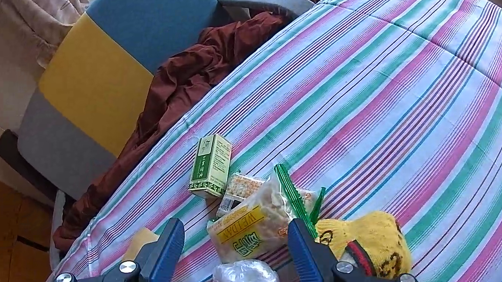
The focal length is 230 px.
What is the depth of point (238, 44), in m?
0.480
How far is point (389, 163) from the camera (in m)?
0.167
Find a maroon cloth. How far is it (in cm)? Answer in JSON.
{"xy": [185, 77], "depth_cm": 51.0}
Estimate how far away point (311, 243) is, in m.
0.095
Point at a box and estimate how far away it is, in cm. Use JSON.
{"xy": [208, 181], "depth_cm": 24.1}
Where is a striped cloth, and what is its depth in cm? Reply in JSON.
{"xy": [395, 97], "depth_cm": 18.4}
